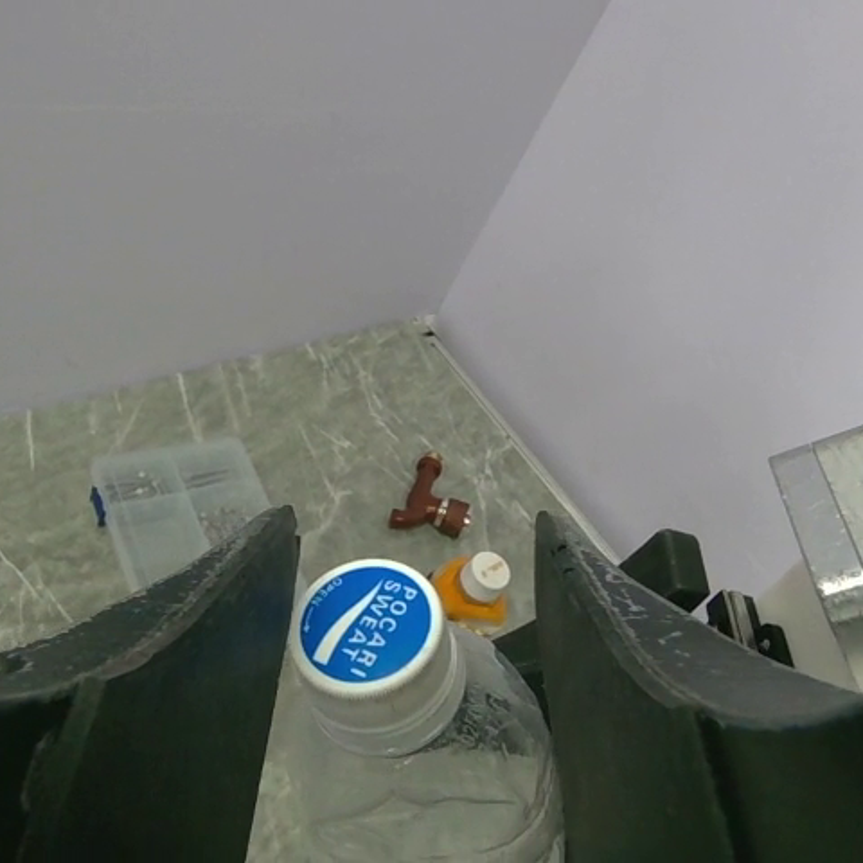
[request] To grasp the cap seen at 378,660, what opening width is needed?
[reply] Approx. 27 millimetres
[request] What distance is there between the cap seen at 378,660 and the orange bottle seen at 473,579?
[reply] Approx. 390 millimetres
[request] Compare the depth of the cap seen at 378,660 and the orange bottle; which is closer to the camera?
[reply] The cap
